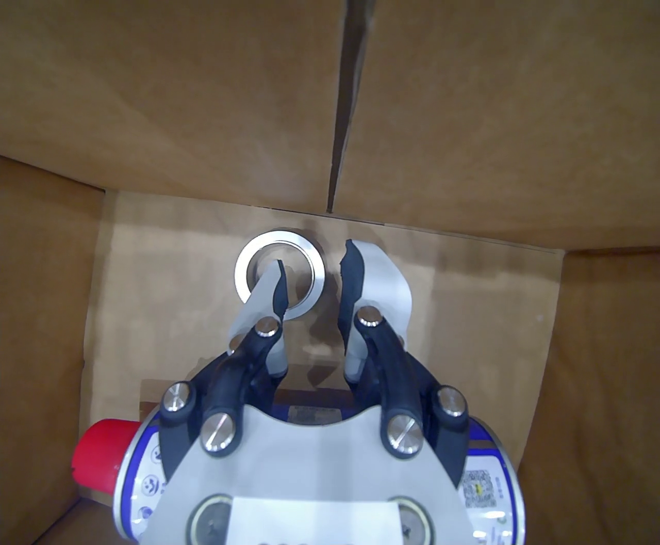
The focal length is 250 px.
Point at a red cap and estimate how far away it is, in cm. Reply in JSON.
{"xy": [99, 453], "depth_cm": 10.6}
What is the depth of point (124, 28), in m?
0.04
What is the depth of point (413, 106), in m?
0.05
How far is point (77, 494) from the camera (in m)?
0.15
